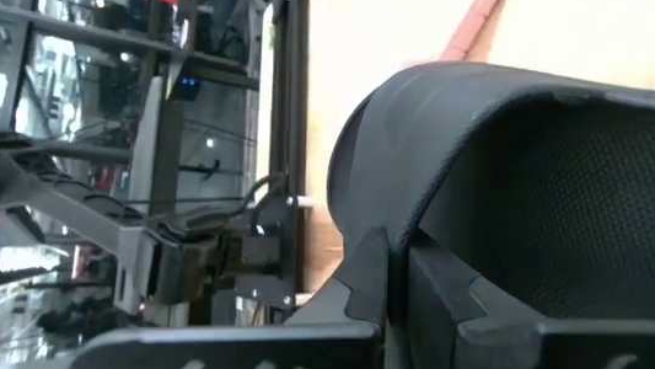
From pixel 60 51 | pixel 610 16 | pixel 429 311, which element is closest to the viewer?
pixel 429 311

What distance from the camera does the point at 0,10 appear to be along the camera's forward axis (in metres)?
3.01

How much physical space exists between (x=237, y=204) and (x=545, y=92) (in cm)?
43.2

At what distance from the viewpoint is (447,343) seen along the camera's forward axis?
6.2cm

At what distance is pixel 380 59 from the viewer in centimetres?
36.0

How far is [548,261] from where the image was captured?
0.436ft

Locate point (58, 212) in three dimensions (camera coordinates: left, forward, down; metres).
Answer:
(0.281, 0.437, 0.029)

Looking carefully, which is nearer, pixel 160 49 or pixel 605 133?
pixel 605 133

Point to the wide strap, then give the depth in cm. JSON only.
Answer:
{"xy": [382, 138], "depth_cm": 12.5}

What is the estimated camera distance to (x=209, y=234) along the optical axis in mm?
429

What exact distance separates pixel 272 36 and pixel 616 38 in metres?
0.50

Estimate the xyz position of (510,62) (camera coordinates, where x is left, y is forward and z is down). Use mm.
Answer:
(-108, 224, -72)

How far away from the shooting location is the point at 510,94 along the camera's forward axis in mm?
81

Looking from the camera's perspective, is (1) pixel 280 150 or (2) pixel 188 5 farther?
(2) pixel 188 5

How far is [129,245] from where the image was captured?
397 millimetres

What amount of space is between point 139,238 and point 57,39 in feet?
11.94

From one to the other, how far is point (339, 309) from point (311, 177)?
0.40 metres

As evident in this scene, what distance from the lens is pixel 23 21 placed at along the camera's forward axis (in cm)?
308.1
